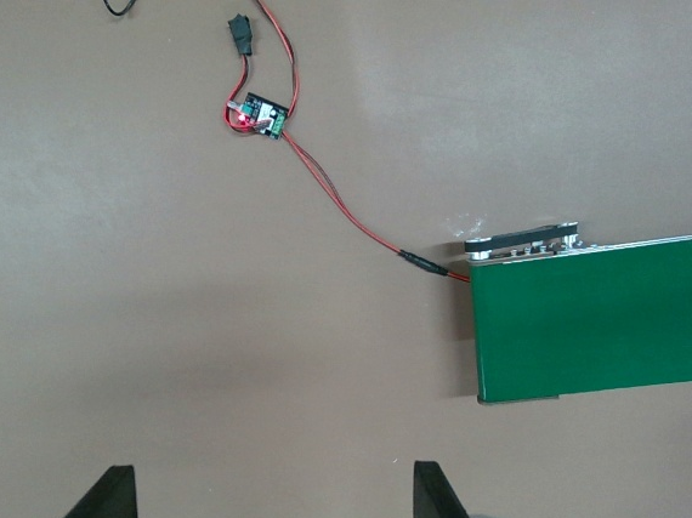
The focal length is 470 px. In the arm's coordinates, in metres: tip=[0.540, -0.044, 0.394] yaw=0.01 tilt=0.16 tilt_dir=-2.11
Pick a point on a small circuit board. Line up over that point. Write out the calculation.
Small circuit board: at (259, 109)
Where the gripper would land: (327, 272)
Error right in the picture ~ -0.072 m
Error up in the picture ~ 0.183 m
Picture right, in the arm's axes = (cos(yaw), sin(yaw)) = (cos(0.01), sin(0.01)) = (1.000, 0.010)
Picture up, in the arm's axes = (-sin(yaw), cos(yaw)) = (-0.010, 1.000)
Move = error right * picture right + error up * picture up = -0.072 * (1.000, 0.010) + 0.183 * (-0.010, 1.000) = (-0.074, 0.182) m
Goal = tip + move = (0.540, -0.044) + (-0.074, 0.182) = (0.466, 0.138) m
Distance to move = sqrt((-0.074)**2 + 0.182**2) = 0.196 m
Lined up already (within 0.02 m)? 0.196 >= 0.02, so no
